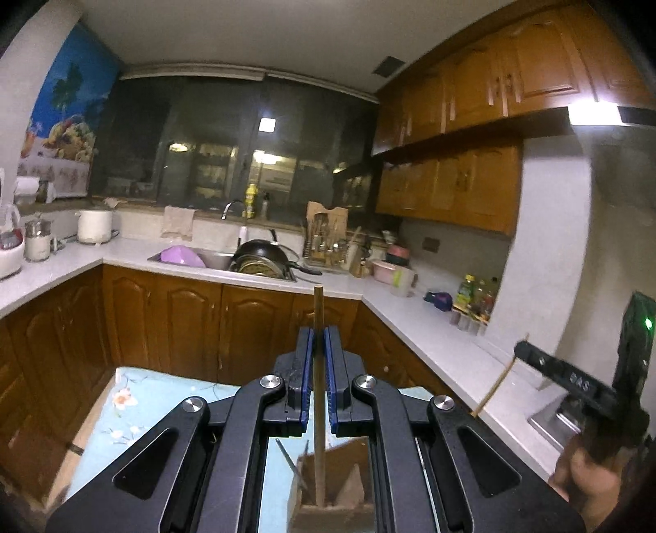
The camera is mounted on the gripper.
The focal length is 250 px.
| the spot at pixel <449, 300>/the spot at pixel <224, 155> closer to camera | spot at pixel <449, 300> |
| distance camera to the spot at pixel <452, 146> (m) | 1.04 |
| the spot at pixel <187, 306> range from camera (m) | 1.13 |
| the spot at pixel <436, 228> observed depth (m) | 1.55 |
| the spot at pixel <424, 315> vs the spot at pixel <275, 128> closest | spot at pixel <424, 315> |
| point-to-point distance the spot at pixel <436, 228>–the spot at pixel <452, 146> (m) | 0.63 |
